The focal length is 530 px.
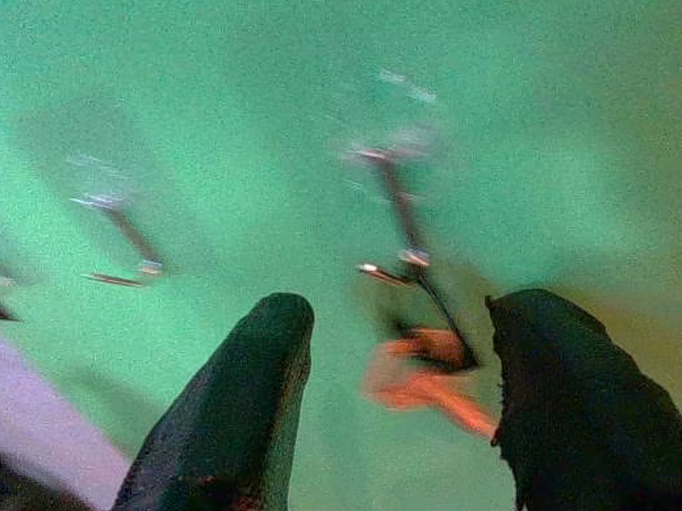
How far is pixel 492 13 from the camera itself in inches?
3.09

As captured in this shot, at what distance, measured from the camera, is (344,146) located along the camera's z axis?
0.346ft

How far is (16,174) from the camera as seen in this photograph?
176mm

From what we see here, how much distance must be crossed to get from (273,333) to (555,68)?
2.34 inches

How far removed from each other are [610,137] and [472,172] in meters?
0.024

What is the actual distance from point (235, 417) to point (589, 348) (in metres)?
0.052

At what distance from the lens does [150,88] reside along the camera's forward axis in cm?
12.2

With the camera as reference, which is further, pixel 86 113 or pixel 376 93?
pixel 86 113

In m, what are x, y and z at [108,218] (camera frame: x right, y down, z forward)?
(-0.071, -0.011, 0.164)

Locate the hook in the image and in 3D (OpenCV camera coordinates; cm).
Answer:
(398, 212), at (1.2, -0.9, 10.9)

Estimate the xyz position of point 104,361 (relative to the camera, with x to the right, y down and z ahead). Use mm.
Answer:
(-115, 52, 259)

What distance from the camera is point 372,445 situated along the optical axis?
0.176 meters

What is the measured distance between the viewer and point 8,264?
0.234 meters

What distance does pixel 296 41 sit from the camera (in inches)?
3.81

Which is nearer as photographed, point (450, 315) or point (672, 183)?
point (672, 183)

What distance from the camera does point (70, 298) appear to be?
8.86 inches

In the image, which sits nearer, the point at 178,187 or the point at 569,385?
the point at 569,385

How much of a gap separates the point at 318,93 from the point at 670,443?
80 millimetres
